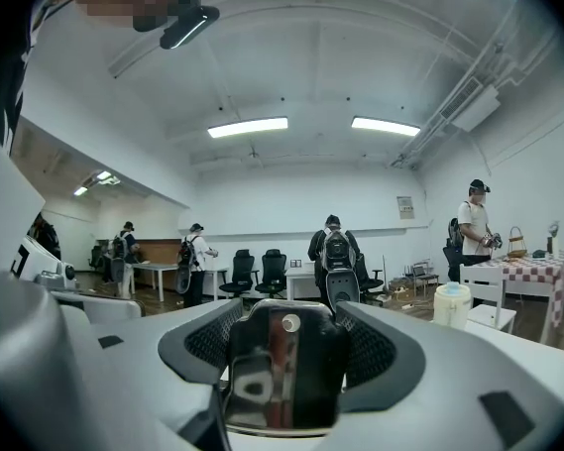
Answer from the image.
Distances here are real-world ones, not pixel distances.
For the log: distance between the spot at pixel (393, 140) and the spot at pixel (340, 184)?
1.50 m.
How far apart are the spot at pixel (155, 242) and the spot at pixel (416, 156) in real space, point to point?
6.62 m.
Is the gap between the camera and the spot at pixel (155, 242) smaller than 7 m? (yes/no)
Yes.
Guess how far the spot at pixel (155, 222) is from the lens.
3.26 m.
Please verify whether the lens is less than 1.1 m from the spot at pixel (416, 156). (yes/no)
No.
What's the distance to the spot at pixel (340, 184) from the camera position?
2.95 m.
Along the viewing direction, how far away is the spot at pixel (366, 247)?
2.75 m.
